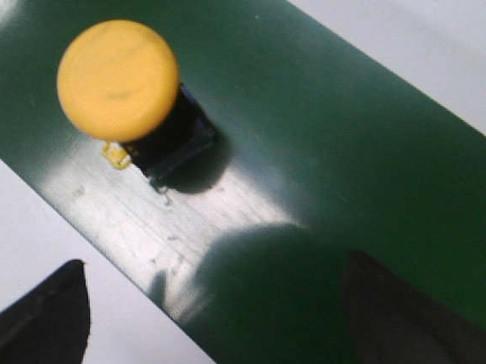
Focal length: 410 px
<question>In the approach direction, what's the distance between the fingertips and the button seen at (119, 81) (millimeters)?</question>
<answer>approximately 17mm</answer>
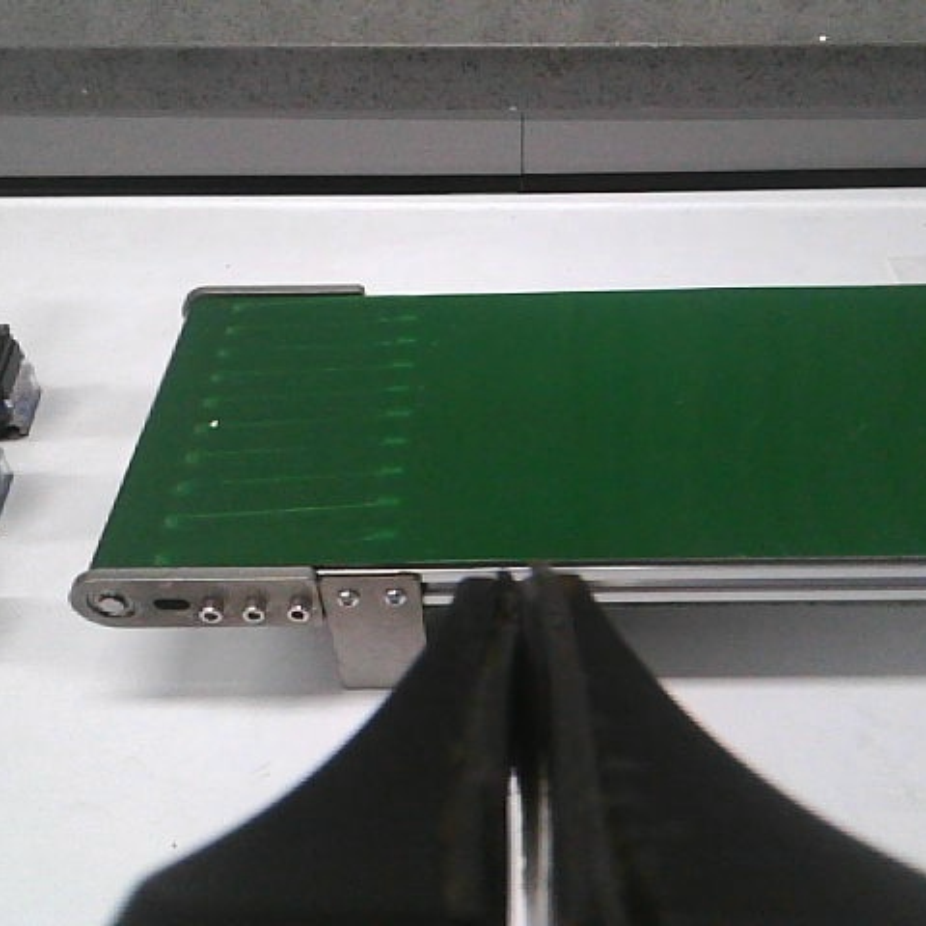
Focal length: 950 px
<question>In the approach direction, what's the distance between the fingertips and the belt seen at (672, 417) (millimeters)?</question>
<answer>approximately 245mm</answer>
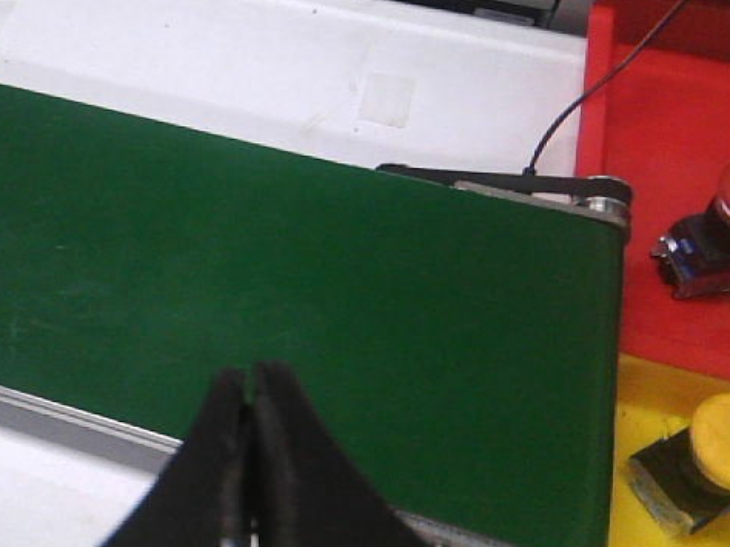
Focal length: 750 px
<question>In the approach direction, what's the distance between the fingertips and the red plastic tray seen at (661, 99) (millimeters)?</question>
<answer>approximately 352mm</answer>
